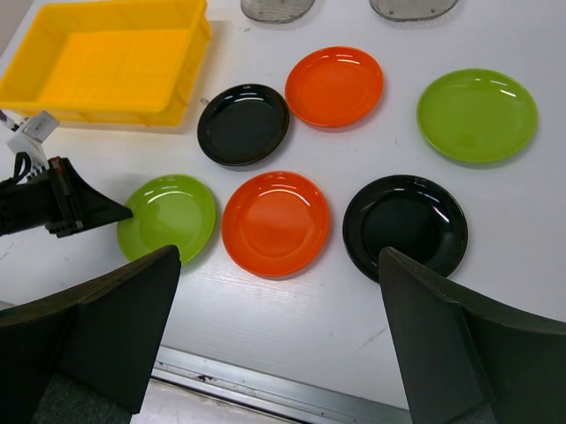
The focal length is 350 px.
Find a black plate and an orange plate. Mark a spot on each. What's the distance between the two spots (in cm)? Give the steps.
Black plate: pixel (406, 224), depth ≈ 44.4 cm
Orange plate: pixel (275, 223), depth ≈ 48.5 cm
Difference across the image ≈ 16.9 cm
Depth difference = 48.5 - 44.4 = 4.1 cm
Total distance = √(difference across the image² + depth difference²) = √(16.9² + 4.1²) = 17.4 cm
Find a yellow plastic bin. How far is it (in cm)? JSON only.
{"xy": [105, 113], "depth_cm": 57.1}
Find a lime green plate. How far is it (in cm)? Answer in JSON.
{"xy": [168, 215], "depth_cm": 52.3}
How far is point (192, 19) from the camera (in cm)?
58.7
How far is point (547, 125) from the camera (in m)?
0.457
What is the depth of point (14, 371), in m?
0.062
